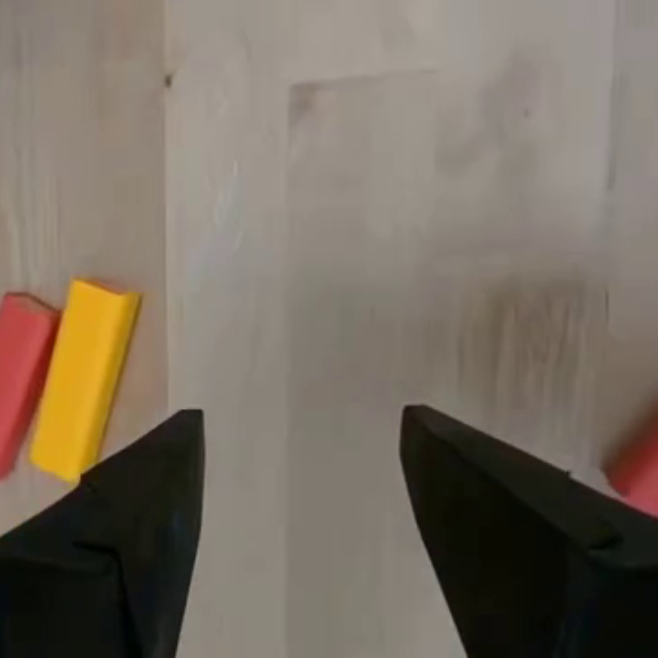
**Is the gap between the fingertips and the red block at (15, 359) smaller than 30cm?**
Yes

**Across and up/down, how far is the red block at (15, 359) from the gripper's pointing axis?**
10.0cm left and 3.4cm down

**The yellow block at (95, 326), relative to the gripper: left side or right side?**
Left

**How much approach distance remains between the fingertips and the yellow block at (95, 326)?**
10.4cm

